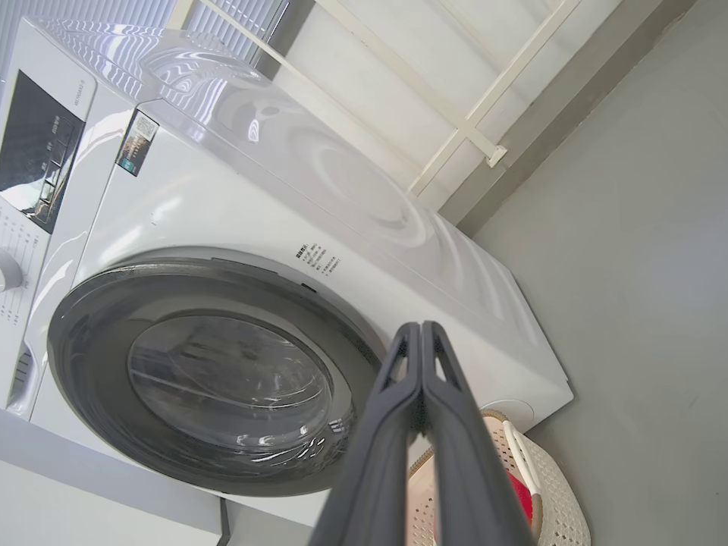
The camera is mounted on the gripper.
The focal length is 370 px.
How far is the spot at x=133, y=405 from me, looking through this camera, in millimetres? 570 millimetres.
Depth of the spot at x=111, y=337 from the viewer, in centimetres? 49.6 centimetres.
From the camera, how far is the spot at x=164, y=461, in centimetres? 61.4 centimetres.
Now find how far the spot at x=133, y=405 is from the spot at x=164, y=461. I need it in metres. 0.116 metres.
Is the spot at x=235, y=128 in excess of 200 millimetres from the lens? Yep.
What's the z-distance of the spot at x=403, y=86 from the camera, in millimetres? 1085 millimetres.
